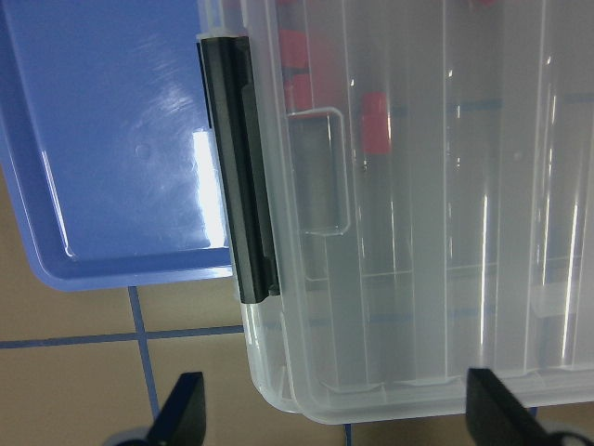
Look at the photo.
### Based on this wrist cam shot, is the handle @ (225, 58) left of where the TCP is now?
yes

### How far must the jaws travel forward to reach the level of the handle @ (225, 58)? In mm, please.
Something like 114 millimeters.

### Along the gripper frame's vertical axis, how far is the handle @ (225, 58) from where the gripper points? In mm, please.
Move 145 millimeters up.

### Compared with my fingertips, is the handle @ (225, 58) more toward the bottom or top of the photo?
The handle @ (225, 58) is nearer the top of the photo than the fingertips.

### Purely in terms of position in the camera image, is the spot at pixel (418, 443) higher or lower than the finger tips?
The spot at pixel (418, 443) is lower in the camera image.

